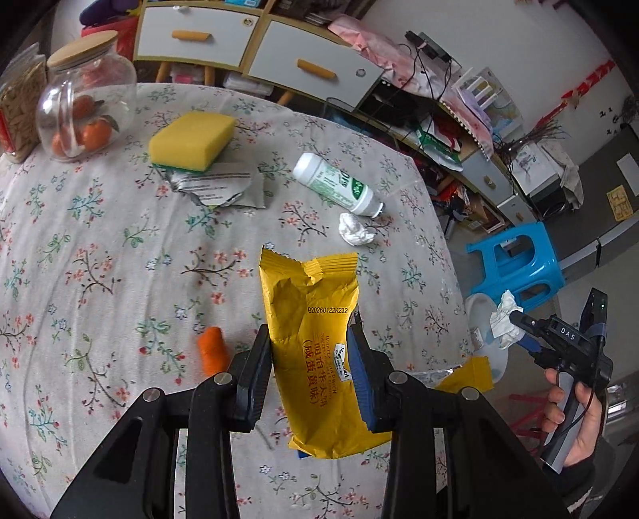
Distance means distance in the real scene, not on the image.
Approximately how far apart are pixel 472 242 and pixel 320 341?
144.7 cm

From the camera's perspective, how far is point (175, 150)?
0.17m

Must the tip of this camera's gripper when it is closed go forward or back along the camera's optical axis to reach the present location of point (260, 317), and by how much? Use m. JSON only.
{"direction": "forward", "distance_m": 0.072}

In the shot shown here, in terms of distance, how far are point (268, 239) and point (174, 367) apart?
0.15 metres

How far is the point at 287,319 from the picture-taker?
105 mm

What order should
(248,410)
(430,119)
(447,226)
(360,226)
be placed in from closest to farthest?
(248,410) < (360,226) < (430,119) < (447,226)

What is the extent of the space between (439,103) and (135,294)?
0.98m

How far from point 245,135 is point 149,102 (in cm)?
16.1

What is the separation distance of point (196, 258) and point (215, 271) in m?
0.02

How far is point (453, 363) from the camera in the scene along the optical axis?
28.8 cm

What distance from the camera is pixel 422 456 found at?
42mm

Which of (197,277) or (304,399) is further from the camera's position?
(197,277)

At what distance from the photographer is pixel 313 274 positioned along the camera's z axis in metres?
0.11

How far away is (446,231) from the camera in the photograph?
3.379 ft

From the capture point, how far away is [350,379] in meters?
0.11

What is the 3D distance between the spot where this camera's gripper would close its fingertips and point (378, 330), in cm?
14.5

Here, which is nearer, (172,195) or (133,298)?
(133,298)

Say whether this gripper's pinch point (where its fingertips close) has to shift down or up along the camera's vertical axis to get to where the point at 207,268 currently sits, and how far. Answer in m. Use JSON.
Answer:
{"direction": "up", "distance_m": 0.034}

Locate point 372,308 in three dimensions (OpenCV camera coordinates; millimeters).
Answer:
(66, 43, 261)

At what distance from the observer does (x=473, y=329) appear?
47.6 centimetres

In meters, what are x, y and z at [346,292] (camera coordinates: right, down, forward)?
(0.016, 0.012, 0.116)

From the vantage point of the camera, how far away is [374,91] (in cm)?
64.1

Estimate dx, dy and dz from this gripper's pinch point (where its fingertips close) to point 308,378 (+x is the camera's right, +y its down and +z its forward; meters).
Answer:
(-0.002, 0.015, -0.028)

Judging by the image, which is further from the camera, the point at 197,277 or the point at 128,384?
the point at 197,277

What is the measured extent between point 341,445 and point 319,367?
0.04 m

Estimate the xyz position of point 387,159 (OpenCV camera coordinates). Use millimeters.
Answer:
(138, -202, 407)

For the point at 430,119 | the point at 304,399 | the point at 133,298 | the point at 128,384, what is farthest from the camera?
the point at 430,119
